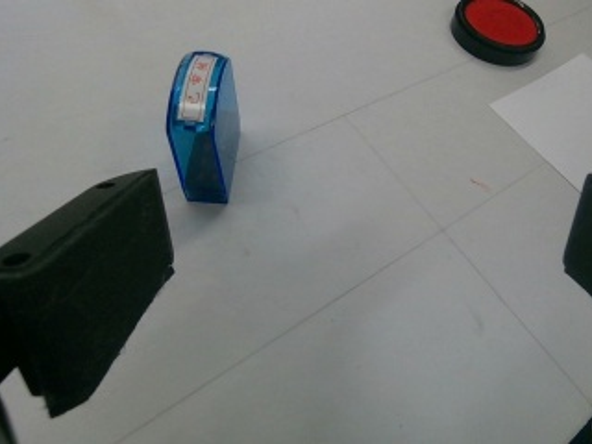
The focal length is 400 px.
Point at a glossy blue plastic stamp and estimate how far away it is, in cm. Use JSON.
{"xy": [202, 117], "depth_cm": 16.0}
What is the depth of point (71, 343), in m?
0.062
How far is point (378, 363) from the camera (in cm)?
17.6
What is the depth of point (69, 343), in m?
0.061
